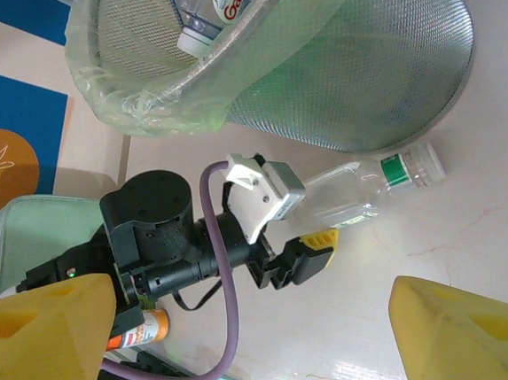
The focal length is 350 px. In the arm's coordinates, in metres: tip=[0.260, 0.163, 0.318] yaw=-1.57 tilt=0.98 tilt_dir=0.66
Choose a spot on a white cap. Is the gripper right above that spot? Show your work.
White cap: pixel (192, 42)
Going straight down, the gripper lands at: (480, 268)
Error right in the image ~ -0.132 m
Error up in the image ~ 0.172 m
Image right, in the arm's axes = (cos(yaw), sin(yaw)) = (cos(-1.57), sin(-1.57)) = (0.001, -1.000)
Image up, in the arm's axes = (-sin(yaw), cos(yaw)) = (1.000, 0.001)
Move = error right * image right + error up * image up = -0.132 * (0.001, -1.000) + 0.172 * (1.000, 0.001) = (0.172, 0.132) m
Target = tip + move = (0.260, 0.163) + (0.172, 0.132) = (0.432, 0.295) m
Length of the move = sqrt(0.172**2 + 0.132**2) = 0.217 m
Lined up (within 0.02 m)? 0.217 >= 0.02, so no
